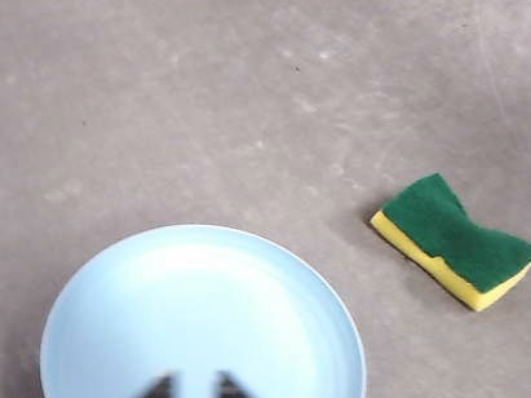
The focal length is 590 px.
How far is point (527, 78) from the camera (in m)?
0.614
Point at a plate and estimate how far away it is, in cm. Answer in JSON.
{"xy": [203, 349], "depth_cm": 38.8}
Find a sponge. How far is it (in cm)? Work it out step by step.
Location: (455, 240)
Edges: (394, 195), (514, 285)
Span in the image = sqrt((514 - 394)^2 + (285 - 195)^2) = 150 px
Physical span ≈ 10.4 cm
Distance from the camera = focal length * physical span / span in the image = 590 * 10.4 / 150 = 40.9 cm
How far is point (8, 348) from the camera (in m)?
0.383
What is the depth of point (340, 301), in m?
0.393
